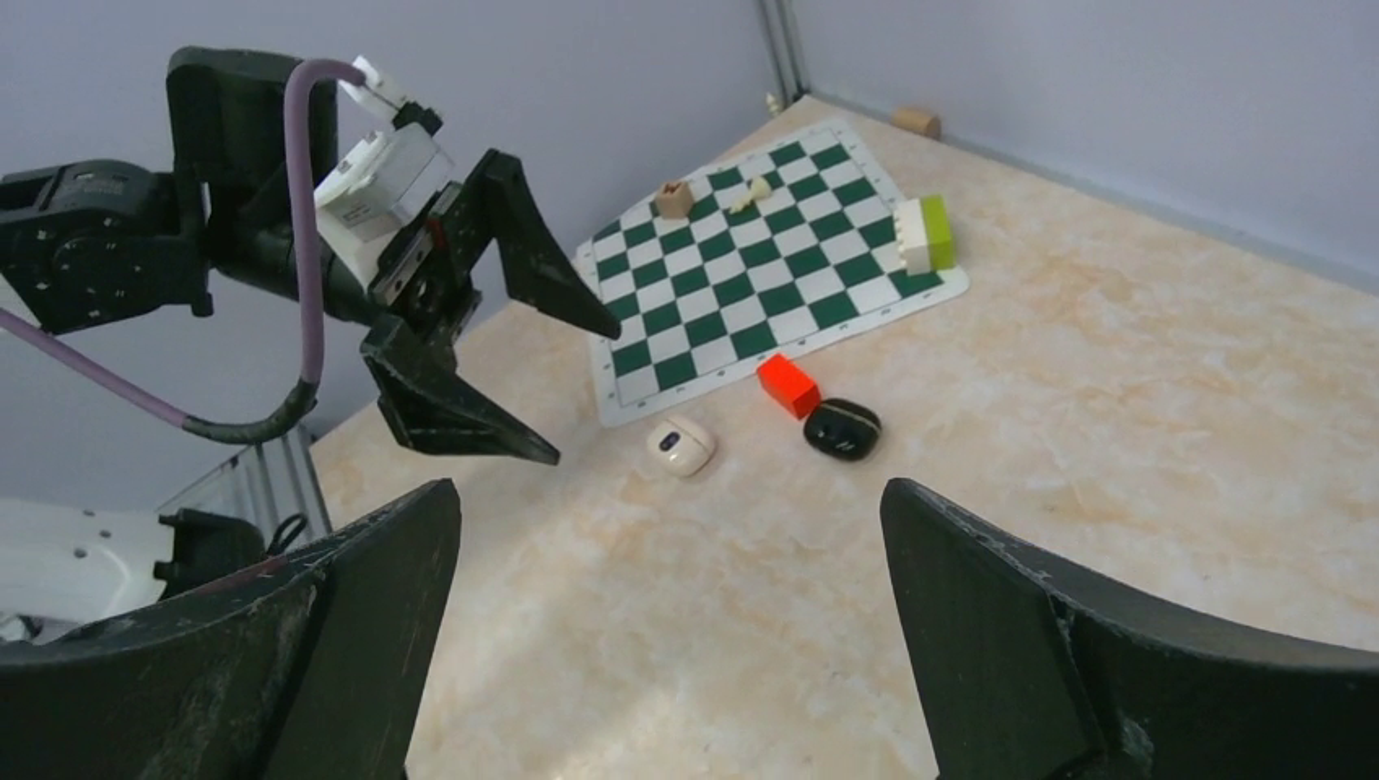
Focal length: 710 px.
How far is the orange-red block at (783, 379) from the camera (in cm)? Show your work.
Actual size ≈ 5.3 cm
Opposite edges: (766, 362), (813, 409)
Size in pixels = √((813 − 766)² + (409 − 362)²) = 66 px
Depth = focal length × actual size ÷ size in pixels = 710 × 5.3 ÷ 66 = 57.0 cm
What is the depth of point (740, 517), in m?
0.516
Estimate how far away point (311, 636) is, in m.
0.088
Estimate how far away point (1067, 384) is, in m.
0.498
